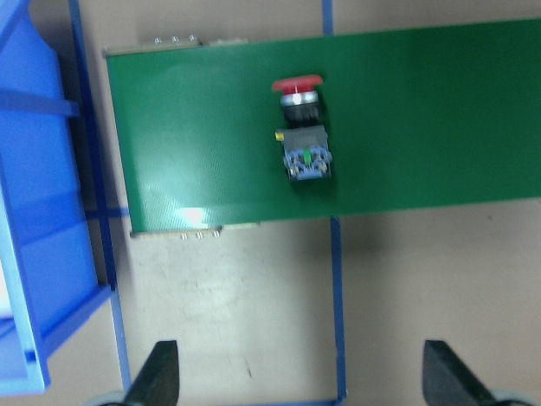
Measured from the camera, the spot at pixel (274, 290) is 45 centimeters away.
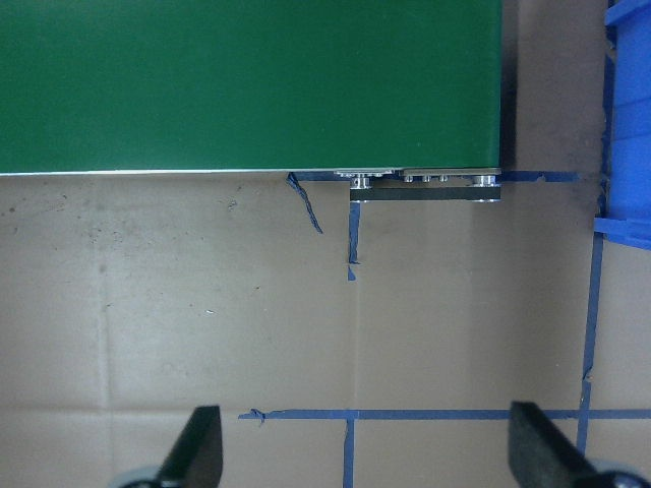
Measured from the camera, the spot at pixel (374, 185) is 41 centimeters away.
